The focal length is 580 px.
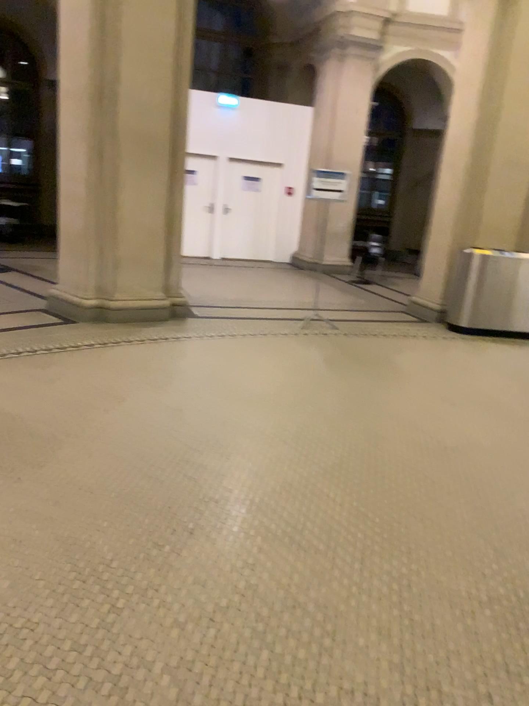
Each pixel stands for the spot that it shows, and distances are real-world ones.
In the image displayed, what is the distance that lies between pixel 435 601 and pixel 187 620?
97 centimetres

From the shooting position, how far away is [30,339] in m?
4.87

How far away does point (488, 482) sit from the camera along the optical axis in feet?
11.0

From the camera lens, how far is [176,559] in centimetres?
237

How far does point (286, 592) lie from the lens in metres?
2.24

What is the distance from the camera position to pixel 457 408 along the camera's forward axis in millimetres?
4535

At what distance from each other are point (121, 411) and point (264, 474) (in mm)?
1163

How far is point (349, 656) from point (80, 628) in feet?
3.01

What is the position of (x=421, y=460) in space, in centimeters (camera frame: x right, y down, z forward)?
(96, 70, 352)

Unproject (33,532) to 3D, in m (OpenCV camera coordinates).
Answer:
(-0.97, 0.79, 2.45)

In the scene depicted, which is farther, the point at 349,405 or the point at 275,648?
the point at 349,405

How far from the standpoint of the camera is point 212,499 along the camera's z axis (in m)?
2.85

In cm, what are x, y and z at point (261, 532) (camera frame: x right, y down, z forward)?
(-1, 84, 262)

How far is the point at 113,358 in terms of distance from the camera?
4.75m

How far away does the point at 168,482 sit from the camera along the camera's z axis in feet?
9.71

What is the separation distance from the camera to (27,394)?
3893 mm

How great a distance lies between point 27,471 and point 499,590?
2256 millimetres

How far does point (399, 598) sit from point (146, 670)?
1.01m

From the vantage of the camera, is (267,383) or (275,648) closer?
(275,648)

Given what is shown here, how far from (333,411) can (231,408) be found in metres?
0.75
